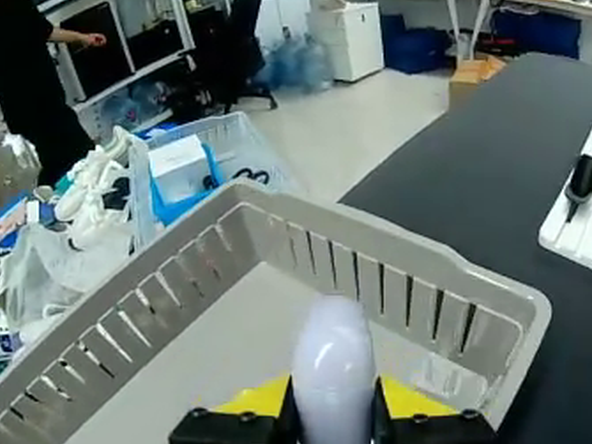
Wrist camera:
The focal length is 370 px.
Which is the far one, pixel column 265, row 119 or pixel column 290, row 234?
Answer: Pixel column 265, row 119
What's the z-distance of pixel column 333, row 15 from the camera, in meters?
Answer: 2.5 meters
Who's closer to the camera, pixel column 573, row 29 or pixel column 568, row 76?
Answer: Pixel column 568, row 76
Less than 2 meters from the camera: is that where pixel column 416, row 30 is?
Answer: No
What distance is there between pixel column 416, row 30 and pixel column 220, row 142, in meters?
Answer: 2.9 meters
